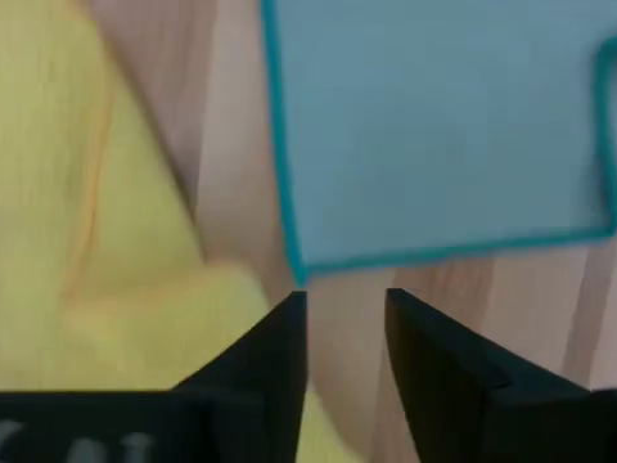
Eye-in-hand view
The distance from the camera to point [207, 369] comes out to 65 mm.
From the look of it, point [399, 405] is 193 mm from the camera.
In the real scene, point [165, 317] and point [215, 36] are separated by 106 mm, point to point.
Of the two, point [442, 336] and point [215, 36], the one nearest the camera is point [442, 336].
The depth of point [165, 317] is 142 mm.
The camera is separated from point [445, 279] by 185 mm.
Measured from the camera, point [330, 315] is 182 mm away.
